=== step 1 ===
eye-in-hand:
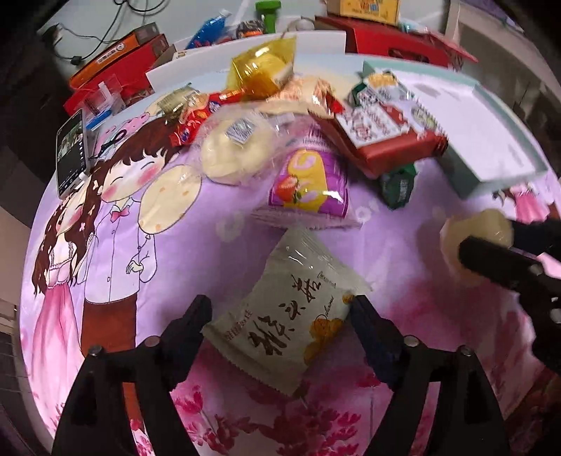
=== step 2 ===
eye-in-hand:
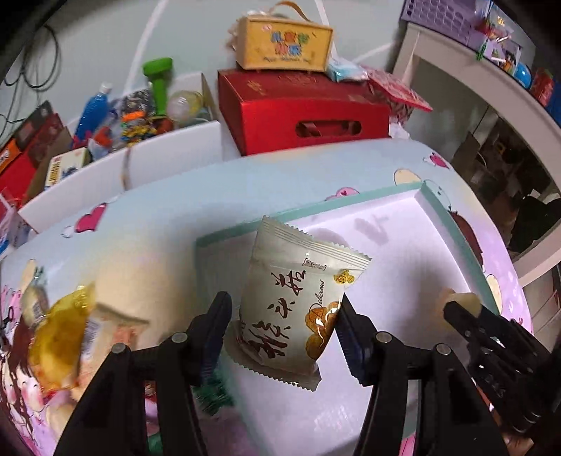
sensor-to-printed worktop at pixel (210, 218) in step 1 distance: 6.0 inches
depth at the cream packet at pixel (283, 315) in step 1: 4.2 inches
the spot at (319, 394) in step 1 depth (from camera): 4.0 inches
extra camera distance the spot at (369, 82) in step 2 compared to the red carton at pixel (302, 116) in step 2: 2.5 inches
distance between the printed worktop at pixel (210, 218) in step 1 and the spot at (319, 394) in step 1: 5.5 inches
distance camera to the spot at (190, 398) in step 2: 2.0 inches
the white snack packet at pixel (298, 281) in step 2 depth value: 4.1 inches
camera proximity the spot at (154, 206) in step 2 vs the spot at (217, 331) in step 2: The spot at (217, 331) in step 2
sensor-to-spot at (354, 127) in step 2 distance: 14.7 inches
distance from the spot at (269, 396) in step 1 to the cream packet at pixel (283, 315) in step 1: 2.1 inches
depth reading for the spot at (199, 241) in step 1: 5.7 inches
